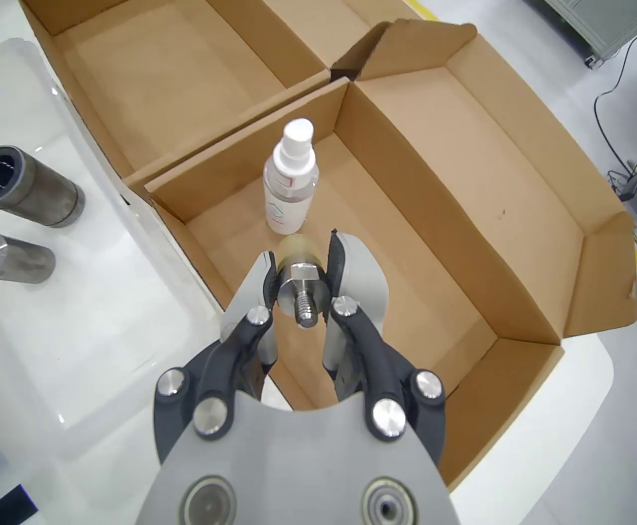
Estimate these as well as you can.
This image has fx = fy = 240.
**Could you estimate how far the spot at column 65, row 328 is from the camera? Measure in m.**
Roughly 0.211 m.

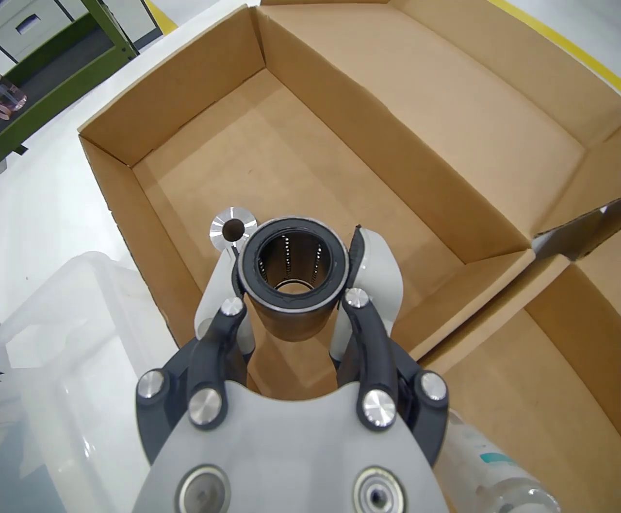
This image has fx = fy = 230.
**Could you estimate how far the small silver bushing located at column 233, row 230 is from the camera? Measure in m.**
Roughly 0.181 m.

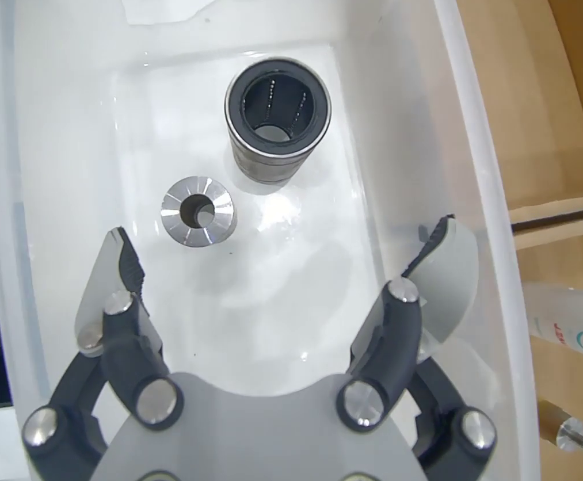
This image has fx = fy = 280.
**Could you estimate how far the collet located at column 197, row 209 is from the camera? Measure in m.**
Roughly 0.147 m.

